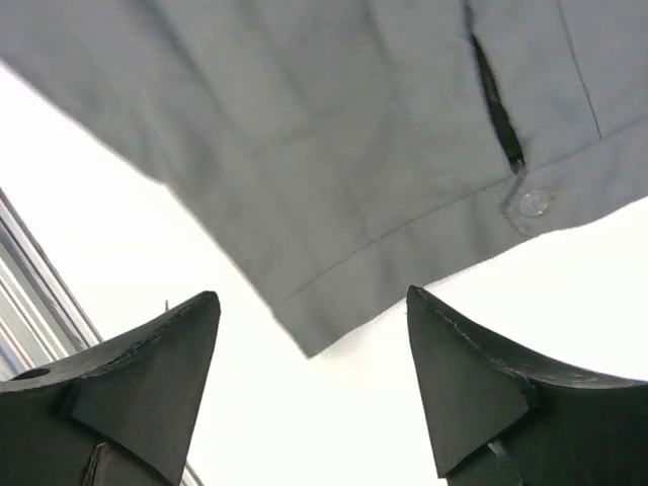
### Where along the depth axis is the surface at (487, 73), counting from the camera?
It's 216mm away.

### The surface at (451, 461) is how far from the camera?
The surface at (451, 461) sits about 97mm away.

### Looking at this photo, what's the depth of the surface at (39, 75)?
That's 292mm.

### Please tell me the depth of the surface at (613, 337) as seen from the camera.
The camera is 227mm from the surface at (613, 337).

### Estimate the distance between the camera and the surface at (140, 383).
I'd estimate 85mm.

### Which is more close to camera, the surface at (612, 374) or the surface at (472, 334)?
Should be the surface at (472, 334).

